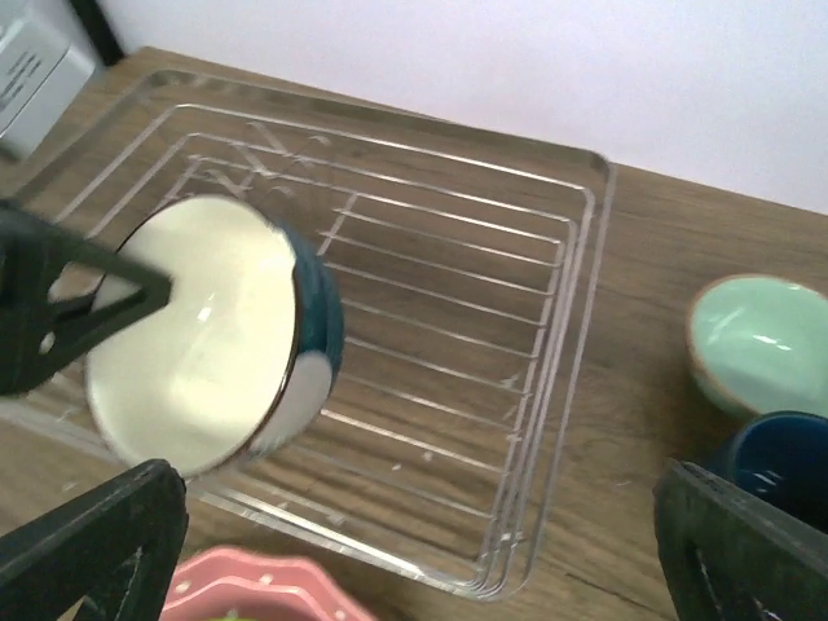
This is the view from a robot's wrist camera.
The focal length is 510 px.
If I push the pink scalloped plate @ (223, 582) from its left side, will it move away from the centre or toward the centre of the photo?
toward the centre

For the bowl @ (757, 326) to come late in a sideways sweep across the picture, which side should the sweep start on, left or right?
left

